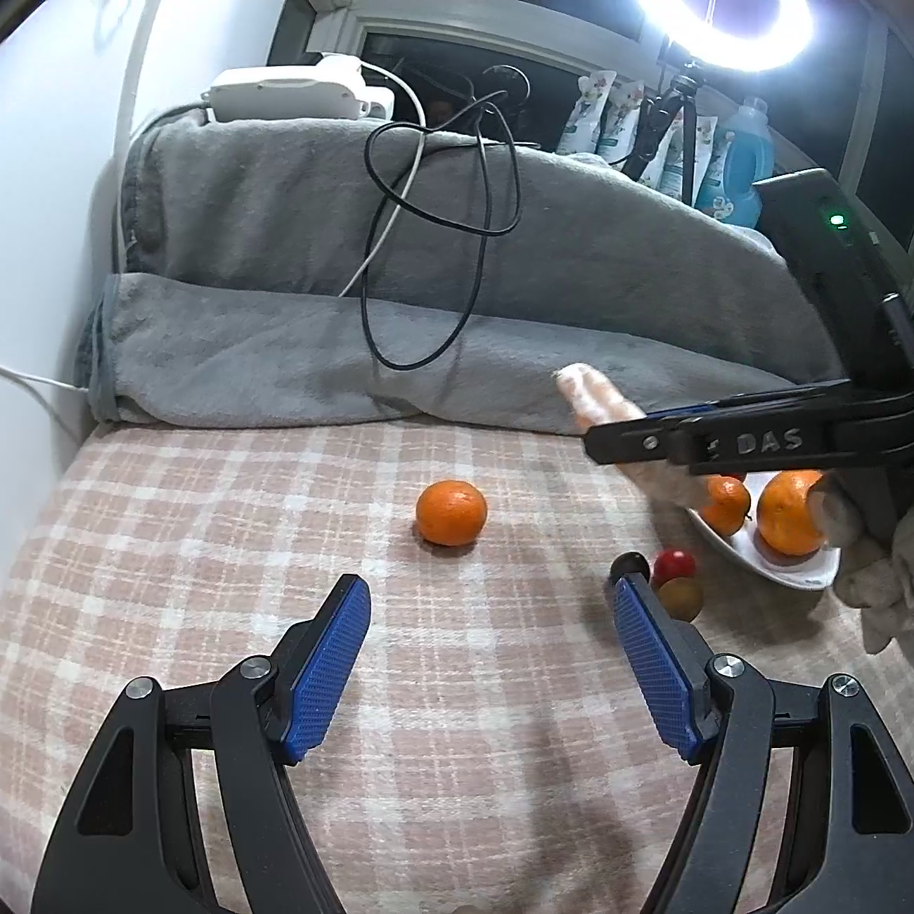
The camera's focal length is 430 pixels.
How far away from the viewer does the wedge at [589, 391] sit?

That's 20.9 centimeters.

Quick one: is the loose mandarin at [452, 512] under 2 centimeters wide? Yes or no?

no

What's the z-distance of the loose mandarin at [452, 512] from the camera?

Roughly 20.9 centimeters.

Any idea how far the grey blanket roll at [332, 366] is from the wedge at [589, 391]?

They're about 16.2 centimeters apart.

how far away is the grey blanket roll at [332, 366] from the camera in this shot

Maybe 26.2 centimeters.

